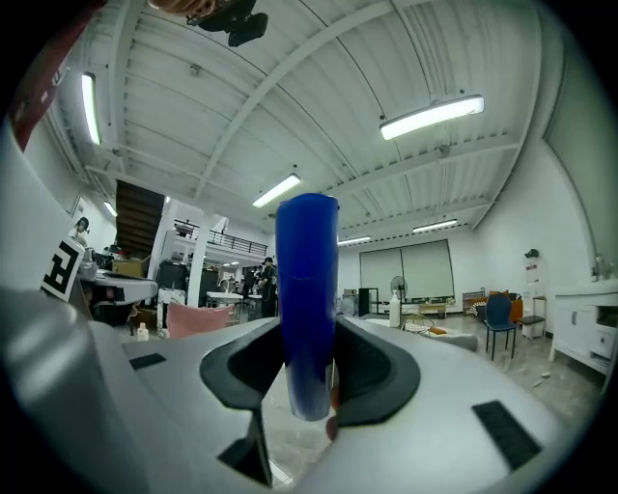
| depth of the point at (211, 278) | 9.5 feet |
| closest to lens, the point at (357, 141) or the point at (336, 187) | the point at (357, 141) |
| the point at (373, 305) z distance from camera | 15.6 feet |
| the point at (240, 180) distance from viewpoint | 8.1 feet |
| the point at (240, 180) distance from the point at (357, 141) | 6.9 feet |
